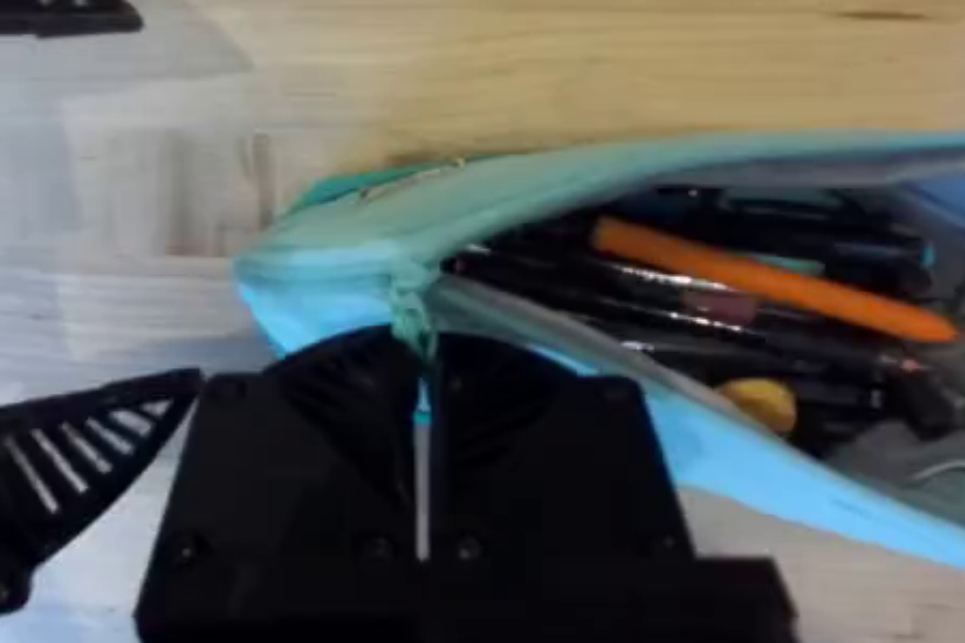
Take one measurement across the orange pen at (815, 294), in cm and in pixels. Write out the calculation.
Physical size ≈ 11.2 cm
Opposite edges: (597, 230), (955, 336)
Size in pixels = sqrt((955 - 597)^2 + (336 - 230)^2) = 373 px
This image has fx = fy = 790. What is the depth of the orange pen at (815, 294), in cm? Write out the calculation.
Depth = focal length * physical size / size in pixels = 790 * 11.2 / 373 = 23.7 cm
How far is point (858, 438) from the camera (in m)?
0.239
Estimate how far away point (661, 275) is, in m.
0.235
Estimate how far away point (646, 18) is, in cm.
27.2
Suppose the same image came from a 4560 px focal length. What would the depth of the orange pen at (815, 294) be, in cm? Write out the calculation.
Depth = focal length * physical size / size in pixels = 4560 * 11.2 / 373 = 136.9 cm
